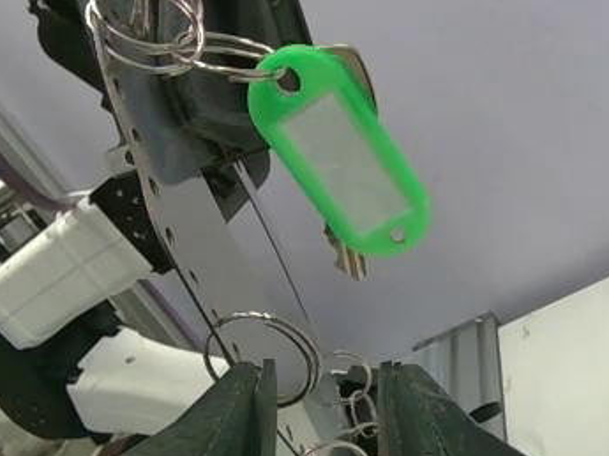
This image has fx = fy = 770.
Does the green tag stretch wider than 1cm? Yep
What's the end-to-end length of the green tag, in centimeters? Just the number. 4.7
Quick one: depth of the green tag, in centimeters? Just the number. 15.3
